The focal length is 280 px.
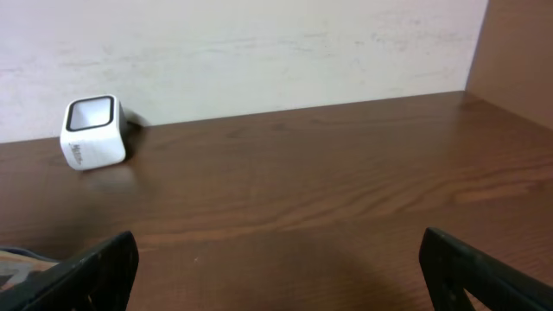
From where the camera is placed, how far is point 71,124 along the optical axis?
0.441 m

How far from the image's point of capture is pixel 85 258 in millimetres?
73

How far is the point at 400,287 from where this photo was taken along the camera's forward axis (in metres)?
0.241

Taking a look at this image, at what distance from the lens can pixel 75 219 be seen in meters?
0.353

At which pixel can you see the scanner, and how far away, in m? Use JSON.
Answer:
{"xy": [89, 130], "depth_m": 0.433}

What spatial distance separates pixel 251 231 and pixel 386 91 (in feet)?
1.467

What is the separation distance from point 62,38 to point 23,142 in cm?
23.9

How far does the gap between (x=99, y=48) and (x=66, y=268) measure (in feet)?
1.788

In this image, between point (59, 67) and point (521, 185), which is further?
point (59, 67)

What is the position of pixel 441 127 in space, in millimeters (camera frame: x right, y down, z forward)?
(287, -46, 477)

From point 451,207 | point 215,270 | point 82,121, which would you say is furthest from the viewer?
point 82,121

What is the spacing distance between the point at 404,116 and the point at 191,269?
1.477ft

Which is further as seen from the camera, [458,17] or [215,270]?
[458,17]

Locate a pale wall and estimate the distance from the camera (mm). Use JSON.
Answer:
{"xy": [258, 43], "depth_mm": 521}

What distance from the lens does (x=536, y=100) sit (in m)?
0.468

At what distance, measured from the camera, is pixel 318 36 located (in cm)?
52.6

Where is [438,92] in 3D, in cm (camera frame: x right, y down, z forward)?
(35.9, -13.4, 60.7)

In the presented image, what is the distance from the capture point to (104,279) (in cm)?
7.5

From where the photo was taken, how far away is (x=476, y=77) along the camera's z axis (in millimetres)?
577
